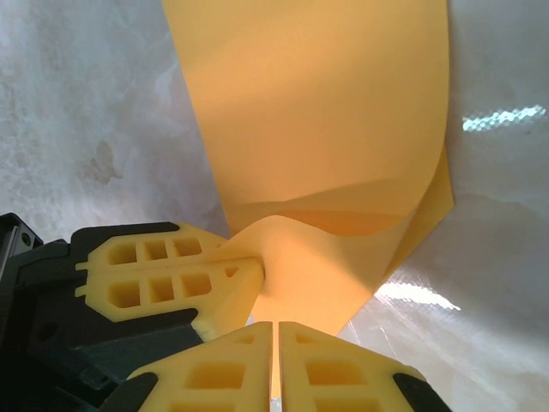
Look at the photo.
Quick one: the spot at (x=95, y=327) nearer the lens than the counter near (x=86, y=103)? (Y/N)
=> Y
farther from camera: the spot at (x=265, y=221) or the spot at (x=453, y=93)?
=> the spot at (x=265, y=221)
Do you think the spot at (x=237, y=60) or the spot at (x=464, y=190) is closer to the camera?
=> the spot at (x=464, y=190)
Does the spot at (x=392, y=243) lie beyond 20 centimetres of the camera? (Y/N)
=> N
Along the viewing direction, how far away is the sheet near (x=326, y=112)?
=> approximately 10.1 centimetres
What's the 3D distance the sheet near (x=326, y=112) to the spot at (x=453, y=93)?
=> approximately 3.5 centimetres
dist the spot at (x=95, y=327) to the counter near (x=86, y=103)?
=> approximately 16.2 centimetres
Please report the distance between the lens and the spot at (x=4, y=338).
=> approximately 9.5 centimetres
